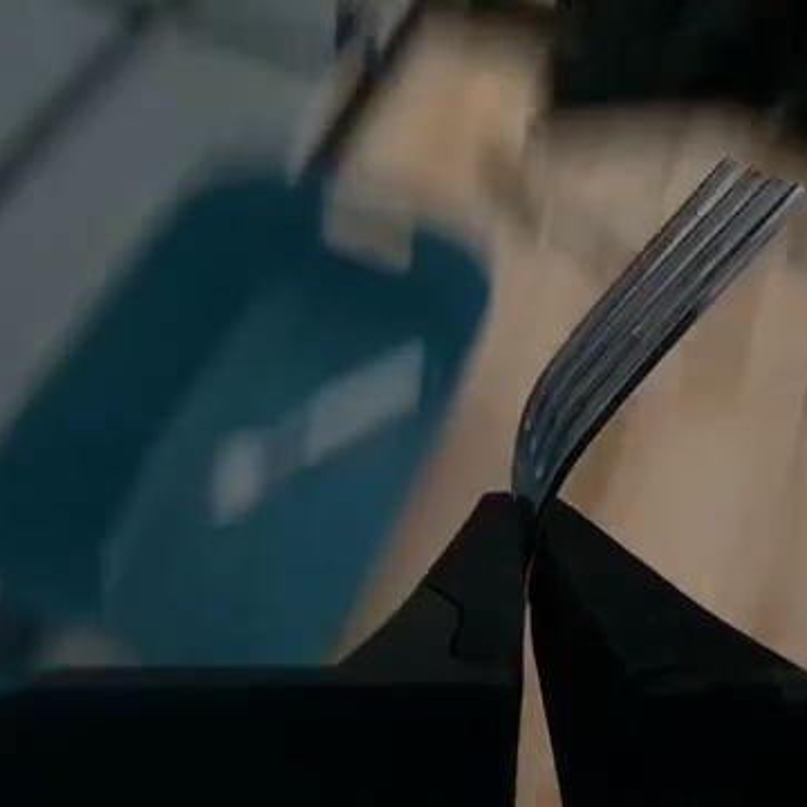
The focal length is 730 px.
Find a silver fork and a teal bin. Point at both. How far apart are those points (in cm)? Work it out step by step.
Silver fork: at (740, 205), depth ≈ 9.8 cm
Teal bin: at (187, 492), depth ≈ 44.5 cm
Offset in the image plane ≈ 22.4 cm
Depth offset = 44.5 − 9.8 = 34.7 cm
Total distance = √(offset in the image plane² + depth offset²) = √(22.4² + 34.7²) = 41.3 cm
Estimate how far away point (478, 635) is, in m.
0.064
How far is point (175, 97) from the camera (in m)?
1.709
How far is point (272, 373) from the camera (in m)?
0.483
